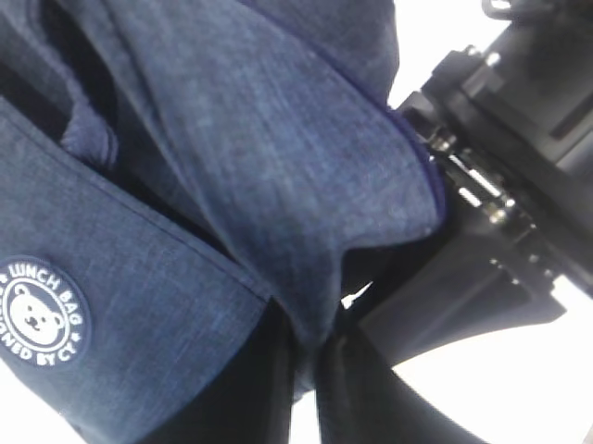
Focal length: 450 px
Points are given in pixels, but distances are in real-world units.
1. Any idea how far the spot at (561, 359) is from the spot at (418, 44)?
About 23.3 centimetres.
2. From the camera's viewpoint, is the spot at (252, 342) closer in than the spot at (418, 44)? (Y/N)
Y.
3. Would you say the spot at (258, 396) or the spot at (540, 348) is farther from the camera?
The spot at (540, 348).
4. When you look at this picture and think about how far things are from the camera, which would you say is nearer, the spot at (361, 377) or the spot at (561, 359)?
The spot at (361, 377).
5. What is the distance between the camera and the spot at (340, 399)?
About 7.3 centimetres.
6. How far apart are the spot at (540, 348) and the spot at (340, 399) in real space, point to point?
About 25.2 centimetres.
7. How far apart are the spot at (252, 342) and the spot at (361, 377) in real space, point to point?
About 2.5 centimetres.
